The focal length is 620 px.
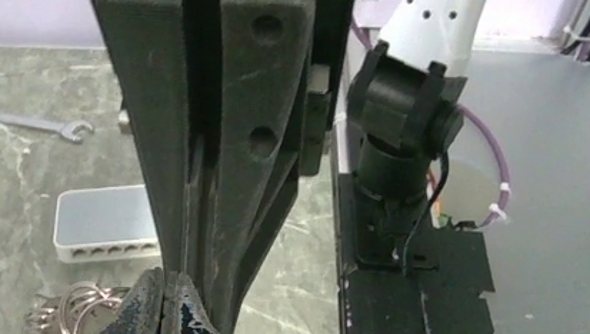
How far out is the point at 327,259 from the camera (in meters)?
0.55

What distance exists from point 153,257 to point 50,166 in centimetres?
16.6

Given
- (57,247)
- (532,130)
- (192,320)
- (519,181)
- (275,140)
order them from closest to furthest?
(192,320), (275,140), (57,247), (519,181), (532,130)

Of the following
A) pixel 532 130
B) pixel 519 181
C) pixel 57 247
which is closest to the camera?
pixel 57 247

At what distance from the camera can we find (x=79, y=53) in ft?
2.48

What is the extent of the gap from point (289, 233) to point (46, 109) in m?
0.32

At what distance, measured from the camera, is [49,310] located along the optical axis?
0.48 m

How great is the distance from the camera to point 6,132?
2.094 feet

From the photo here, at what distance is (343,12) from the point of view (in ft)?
0.60

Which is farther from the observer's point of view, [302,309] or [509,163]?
[509,163]

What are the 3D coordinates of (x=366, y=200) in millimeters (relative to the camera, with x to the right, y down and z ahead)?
(63, 32, 582)

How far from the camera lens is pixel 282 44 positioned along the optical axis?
0.15 metres

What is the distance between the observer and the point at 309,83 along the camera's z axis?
0.619 ft

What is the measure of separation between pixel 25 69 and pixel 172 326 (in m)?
0.71

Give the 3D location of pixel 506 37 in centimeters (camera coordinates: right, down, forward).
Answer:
(25.5, -15.8, 82.5)

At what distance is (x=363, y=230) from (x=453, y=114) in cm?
12.5

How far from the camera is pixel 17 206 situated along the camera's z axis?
22.08 inches

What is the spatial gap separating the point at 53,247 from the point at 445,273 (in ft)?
1.12

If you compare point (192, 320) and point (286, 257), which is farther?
point (286, 257)

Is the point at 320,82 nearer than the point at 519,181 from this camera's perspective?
Yes

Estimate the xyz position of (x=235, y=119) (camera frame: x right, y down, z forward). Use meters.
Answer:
(-0.016, -0.013, 0.165)

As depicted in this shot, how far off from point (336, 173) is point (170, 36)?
1.604 ft

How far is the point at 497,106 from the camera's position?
0.73 meters
